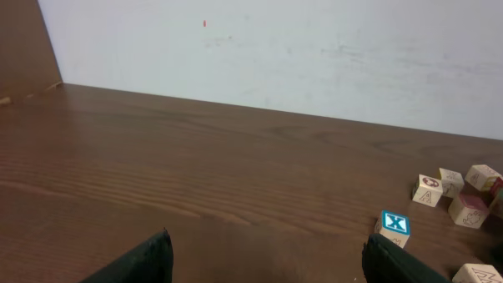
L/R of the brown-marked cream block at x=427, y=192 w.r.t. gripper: right
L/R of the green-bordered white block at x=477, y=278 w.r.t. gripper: right
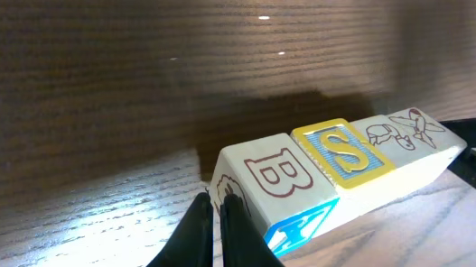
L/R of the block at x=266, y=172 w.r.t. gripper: right
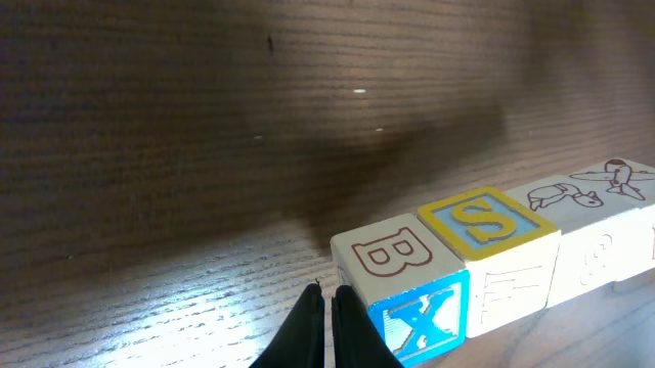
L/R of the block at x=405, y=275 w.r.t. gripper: right
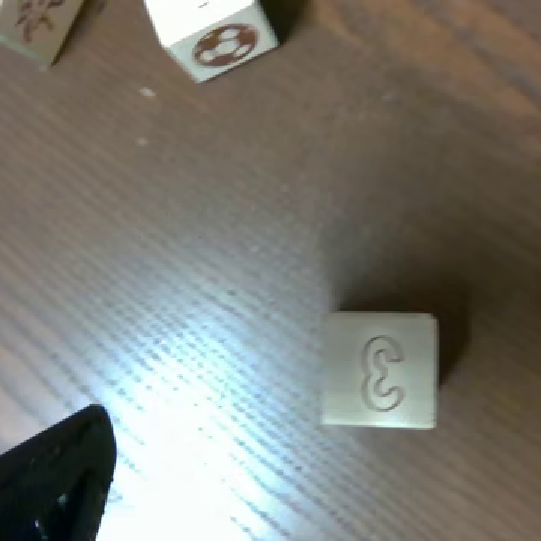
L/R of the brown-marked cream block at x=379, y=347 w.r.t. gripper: right
